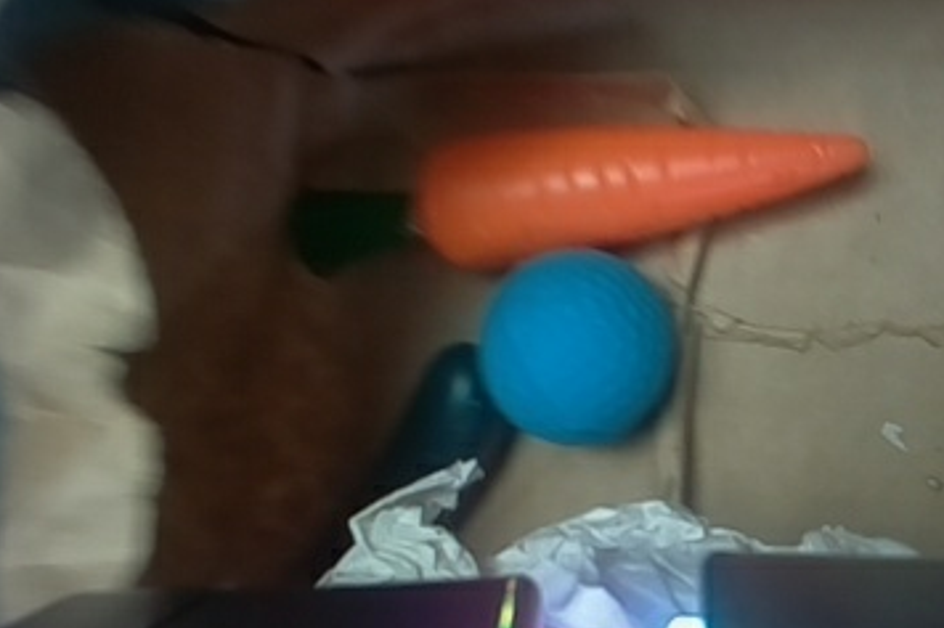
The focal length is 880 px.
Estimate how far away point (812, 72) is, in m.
0.185
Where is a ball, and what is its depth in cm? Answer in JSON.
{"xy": [579, 348], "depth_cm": 16.5}
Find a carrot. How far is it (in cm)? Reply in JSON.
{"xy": [640, 192], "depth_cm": 17.6}
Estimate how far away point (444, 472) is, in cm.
19.7
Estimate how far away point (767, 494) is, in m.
0.194
